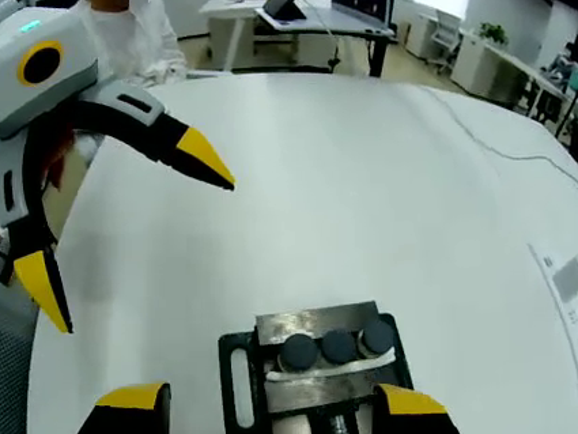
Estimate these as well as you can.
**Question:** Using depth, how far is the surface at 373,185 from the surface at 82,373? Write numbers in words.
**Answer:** Thirteen inches.

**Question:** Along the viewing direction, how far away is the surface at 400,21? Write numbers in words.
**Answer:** One hundred thirty-three inches.

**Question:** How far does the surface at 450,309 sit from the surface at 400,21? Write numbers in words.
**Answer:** One hundred eighty-four inches.

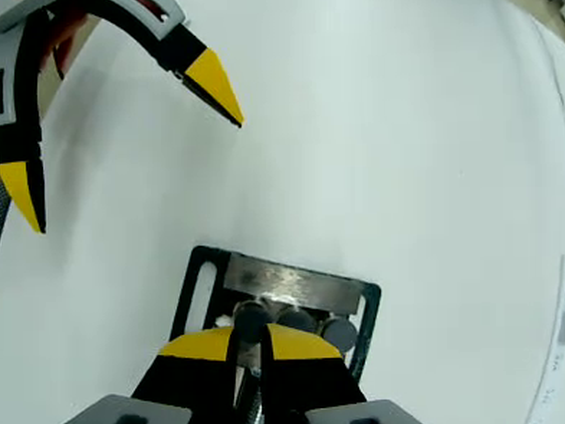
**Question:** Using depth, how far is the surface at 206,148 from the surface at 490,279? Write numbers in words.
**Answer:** Eleven inches.

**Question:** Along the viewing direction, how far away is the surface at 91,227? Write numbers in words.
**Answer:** Eight inches.

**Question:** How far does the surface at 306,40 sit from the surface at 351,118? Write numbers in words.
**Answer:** Four inches.

